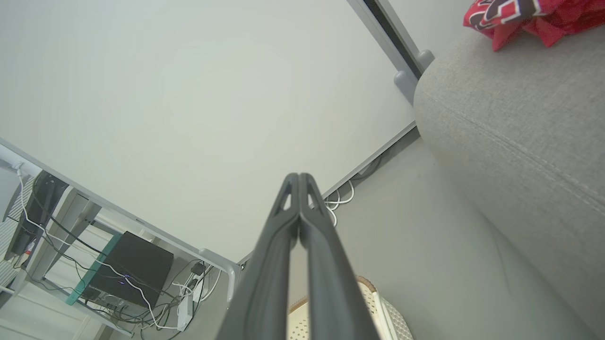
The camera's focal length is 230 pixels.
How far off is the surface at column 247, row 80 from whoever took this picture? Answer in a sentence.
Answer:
The camera is 62.8 centimetres from the surface at column 247, row 80.
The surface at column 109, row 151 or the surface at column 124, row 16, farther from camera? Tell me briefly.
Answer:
Farther: the surface at column 109, row 151
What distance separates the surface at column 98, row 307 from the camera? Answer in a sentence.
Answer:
The camera is 152.7 centimetres from the surface at column 98, row 307.
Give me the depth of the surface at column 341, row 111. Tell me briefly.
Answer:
Estimated at 69.5 centimetres.
